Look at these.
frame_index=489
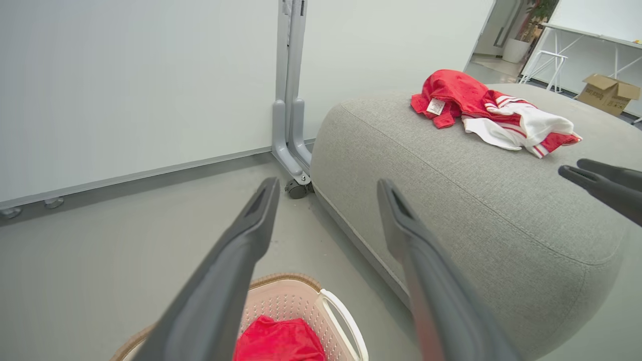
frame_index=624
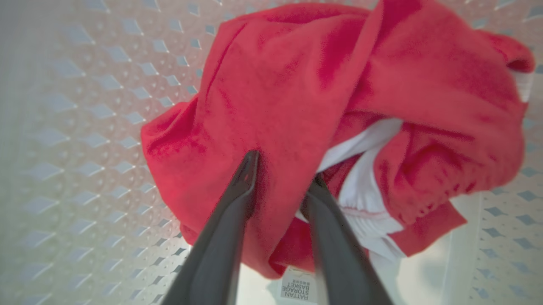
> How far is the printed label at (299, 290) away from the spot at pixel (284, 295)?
0.012 meters
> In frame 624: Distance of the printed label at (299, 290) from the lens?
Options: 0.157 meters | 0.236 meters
0.157 meters
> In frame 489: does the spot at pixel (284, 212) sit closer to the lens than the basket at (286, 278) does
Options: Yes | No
No
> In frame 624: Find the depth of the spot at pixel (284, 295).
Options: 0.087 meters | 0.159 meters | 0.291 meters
0.159 meters
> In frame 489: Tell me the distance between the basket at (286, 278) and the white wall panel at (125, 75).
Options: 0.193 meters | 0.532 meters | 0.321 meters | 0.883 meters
0.532 meters
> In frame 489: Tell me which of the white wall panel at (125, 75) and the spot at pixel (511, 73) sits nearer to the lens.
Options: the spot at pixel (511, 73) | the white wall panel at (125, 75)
the white wall panel at (125, 75)
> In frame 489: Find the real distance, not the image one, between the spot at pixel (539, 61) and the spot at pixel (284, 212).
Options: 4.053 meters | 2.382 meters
4.053 meters
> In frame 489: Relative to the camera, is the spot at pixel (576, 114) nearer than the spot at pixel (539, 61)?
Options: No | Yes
Yes
